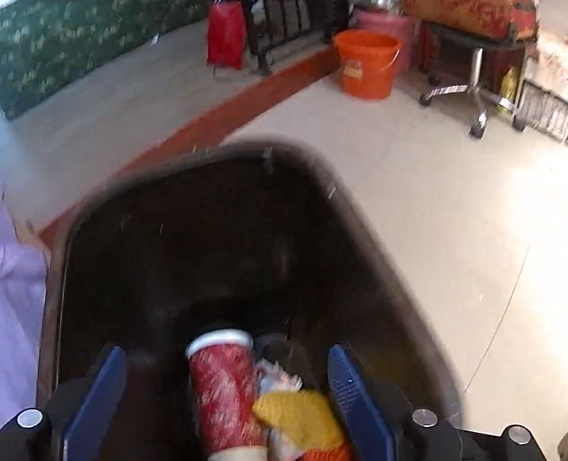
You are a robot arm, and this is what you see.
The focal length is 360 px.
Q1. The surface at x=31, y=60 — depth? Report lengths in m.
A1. approximately 1.618 metres

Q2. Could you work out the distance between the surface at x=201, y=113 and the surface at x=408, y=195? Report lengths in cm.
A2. approximately 79.9 centimetres

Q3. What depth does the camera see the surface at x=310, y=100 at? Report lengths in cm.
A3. approximately 153.3 centimetres

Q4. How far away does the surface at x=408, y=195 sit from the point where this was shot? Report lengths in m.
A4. approximately 1.077 metres

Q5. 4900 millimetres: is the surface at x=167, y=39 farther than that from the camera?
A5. no

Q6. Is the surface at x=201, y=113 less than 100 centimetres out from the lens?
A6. no

